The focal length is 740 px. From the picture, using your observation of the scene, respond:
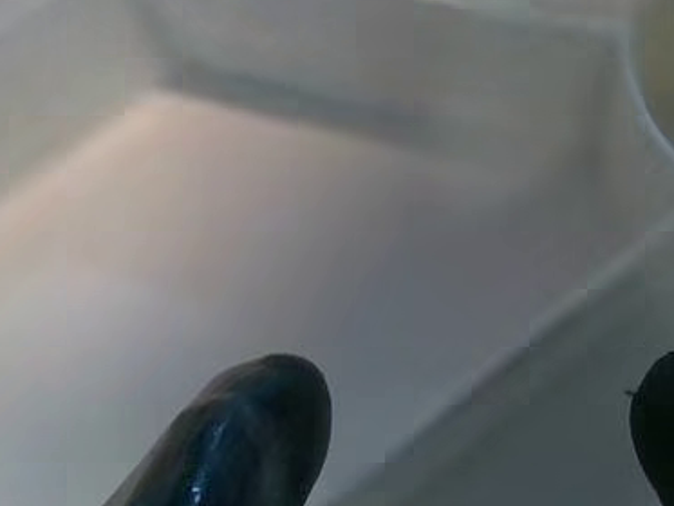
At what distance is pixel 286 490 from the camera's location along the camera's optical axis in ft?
0.27

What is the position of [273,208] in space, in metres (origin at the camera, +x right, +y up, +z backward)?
(-0.012, 0.009, -0.154)

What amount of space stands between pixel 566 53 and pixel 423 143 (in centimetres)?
3.3

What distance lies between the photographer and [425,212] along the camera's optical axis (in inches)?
5.68

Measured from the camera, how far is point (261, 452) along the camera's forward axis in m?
0.08

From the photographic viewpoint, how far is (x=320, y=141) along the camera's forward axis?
0.531ft

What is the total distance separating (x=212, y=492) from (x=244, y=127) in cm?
11.3

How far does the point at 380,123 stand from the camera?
0.16 m

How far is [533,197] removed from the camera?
0.447 ft

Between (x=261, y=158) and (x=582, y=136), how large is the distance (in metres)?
0.07

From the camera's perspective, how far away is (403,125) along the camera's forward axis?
15.6 cm

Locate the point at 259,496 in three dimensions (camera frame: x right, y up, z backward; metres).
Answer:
(-0.008, -0.024, -0.073)

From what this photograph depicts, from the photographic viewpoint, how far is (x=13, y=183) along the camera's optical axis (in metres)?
0.16

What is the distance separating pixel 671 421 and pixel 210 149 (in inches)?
4.48

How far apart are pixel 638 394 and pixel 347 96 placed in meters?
0.10

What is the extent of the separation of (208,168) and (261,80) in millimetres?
24

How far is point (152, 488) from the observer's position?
0.07 m

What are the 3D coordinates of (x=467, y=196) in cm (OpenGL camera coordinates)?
(2.6, 1.1, -14.3)
